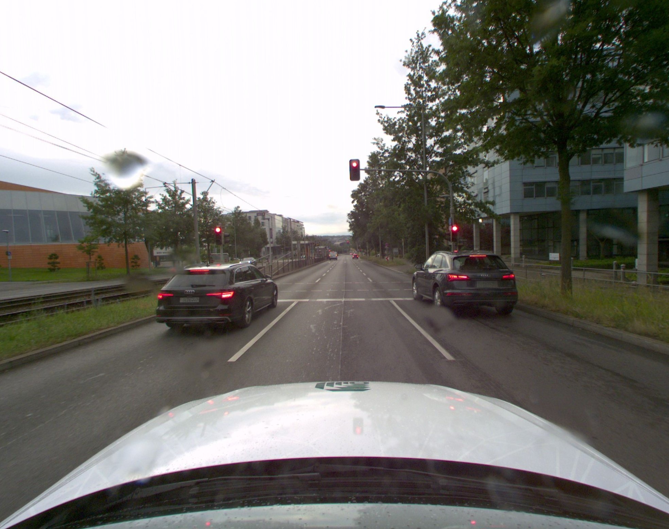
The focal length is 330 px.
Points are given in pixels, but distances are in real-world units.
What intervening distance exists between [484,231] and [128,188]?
5634 cm

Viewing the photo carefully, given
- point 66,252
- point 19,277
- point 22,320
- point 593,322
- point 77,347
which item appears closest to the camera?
point 77,347

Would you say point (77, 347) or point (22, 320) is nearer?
point (77, 347)

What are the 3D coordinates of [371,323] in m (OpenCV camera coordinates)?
(0.85, 1.31, 7.55)

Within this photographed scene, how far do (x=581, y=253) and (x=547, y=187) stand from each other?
8543mm

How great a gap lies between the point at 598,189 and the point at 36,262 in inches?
2884

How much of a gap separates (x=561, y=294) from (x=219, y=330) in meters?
8.36

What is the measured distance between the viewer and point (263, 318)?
8155mm

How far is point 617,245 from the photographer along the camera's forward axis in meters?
37.5

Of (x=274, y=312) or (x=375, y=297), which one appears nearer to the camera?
(x=274, y=312)

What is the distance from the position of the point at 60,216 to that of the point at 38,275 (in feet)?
74.7

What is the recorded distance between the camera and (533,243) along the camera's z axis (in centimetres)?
4457

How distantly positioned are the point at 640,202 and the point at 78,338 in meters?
28.9

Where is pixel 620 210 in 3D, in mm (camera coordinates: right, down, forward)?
(32488, -6107, 36878)

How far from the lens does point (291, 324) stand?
745cm

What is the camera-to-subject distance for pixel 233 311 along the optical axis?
669 centimetres

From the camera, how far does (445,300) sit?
809cm

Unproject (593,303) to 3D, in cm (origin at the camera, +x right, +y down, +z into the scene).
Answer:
(576, 85, 728)

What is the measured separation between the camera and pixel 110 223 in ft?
118

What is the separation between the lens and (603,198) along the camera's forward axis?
36410mm

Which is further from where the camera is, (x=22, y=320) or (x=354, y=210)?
(x=354, y=210)

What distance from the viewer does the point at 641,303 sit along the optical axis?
283 inches

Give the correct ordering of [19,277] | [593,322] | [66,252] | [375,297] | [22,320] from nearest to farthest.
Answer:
[593,322], [22,320], [375,297], [19,277], [66,252]
